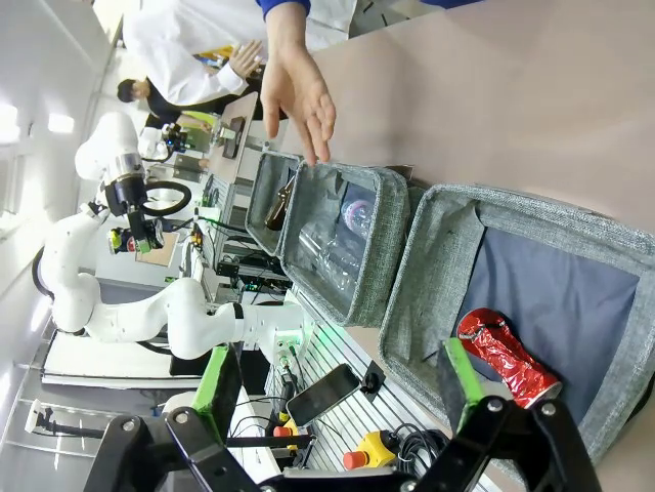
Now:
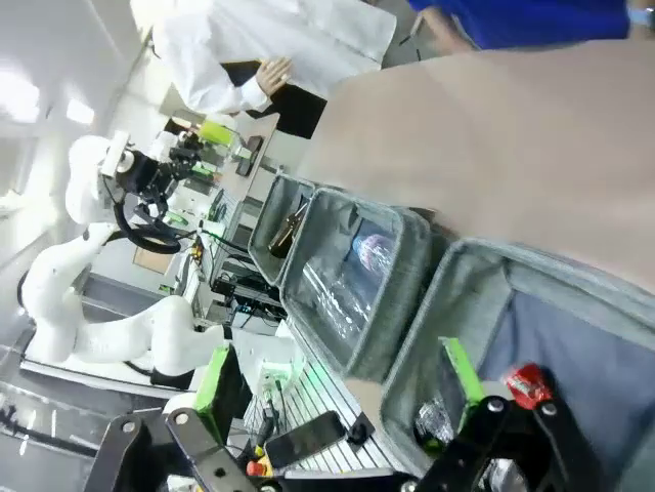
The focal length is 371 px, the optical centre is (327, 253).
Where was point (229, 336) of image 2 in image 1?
[240, 315]
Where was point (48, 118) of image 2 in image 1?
[31, 134]
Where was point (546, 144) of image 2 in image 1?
[501, 93]
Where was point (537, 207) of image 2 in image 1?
[499, 151]
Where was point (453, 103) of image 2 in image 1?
[416, 64]
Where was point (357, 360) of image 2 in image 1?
[356, 309]
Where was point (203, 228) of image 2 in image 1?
[199, 215]
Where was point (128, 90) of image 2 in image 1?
[104, 93]
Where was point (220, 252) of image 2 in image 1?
[219, 236]
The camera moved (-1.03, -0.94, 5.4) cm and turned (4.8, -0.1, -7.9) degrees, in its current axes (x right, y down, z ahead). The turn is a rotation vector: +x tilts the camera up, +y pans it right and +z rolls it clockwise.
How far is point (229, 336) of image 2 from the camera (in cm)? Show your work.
Same point in image 1: (240, 315)
Lens distortion: small
With the camera's turn undone = (240, 315) rotated by (-4.8, 0.1, 7.9) degrees = (229, 335)
Shift in y = 335 - 336 = -1 px, too small to triangulate
Depth: about 99.2 cm
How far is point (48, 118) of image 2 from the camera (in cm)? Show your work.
Same point in image 1: (31, 134)
Lens distortion: too large to triangulate
Depth: about 275.0 cm
